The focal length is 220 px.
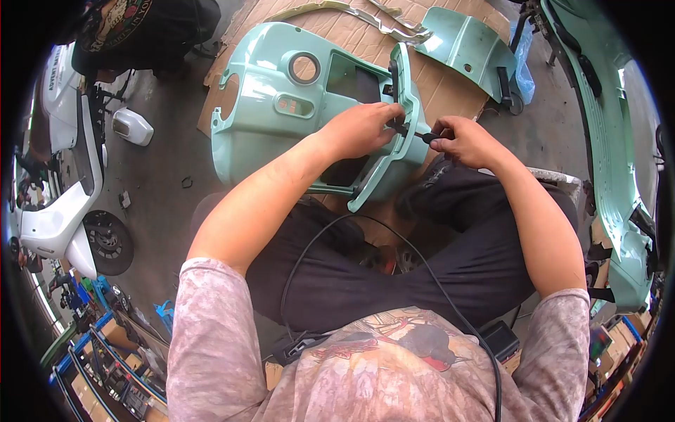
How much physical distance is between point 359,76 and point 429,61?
255 mm

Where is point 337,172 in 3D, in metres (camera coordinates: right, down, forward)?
(-0.009, -0.123, 0.594)

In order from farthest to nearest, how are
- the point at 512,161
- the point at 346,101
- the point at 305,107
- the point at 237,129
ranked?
the point at 346,101 > the point at 305,107 > the point at 237,129 > the point at 512,161

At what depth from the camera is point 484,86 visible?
456 mm

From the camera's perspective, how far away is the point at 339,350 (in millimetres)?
228

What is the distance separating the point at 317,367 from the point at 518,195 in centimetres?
33.8

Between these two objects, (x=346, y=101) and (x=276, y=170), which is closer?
(x=276, y=170)

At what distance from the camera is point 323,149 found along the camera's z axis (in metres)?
0.284

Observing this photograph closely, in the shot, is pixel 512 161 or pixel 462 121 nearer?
pixel 512 161

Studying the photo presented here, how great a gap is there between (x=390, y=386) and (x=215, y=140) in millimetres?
467

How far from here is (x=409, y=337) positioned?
26.4cm

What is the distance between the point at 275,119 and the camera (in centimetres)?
34.6

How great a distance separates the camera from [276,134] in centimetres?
37.4

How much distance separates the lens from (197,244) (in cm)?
21.2

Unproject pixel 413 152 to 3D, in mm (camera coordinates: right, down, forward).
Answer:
(197, -175, 546)

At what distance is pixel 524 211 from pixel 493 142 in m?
0.108

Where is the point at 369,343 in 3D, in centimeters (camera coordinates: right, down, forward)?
(3.7, 16.2, 24.5)

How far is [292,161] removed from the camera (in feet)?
0.891

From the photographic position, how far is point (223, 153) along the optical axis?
35.0cm

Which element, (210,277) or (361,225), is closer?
(210,277)

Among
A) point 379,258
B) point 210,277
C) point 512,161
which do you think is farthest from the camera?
point 379,258

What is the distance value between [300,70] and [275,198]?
22.69 inches

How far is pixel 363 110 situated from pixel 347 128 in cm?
4.2
